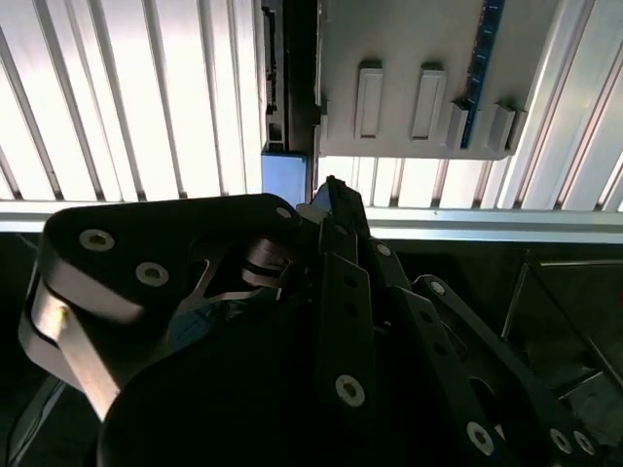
measured depth of the fixture at 389,57 (cm) = 29
depth of point 292,49 (cm) = 15
depth difference (point 61,139 farther than point 527,401) (cm) = 24
point 490,122 camera distance (cm) = 31
camera depth of point 554,58 (cm) = 29
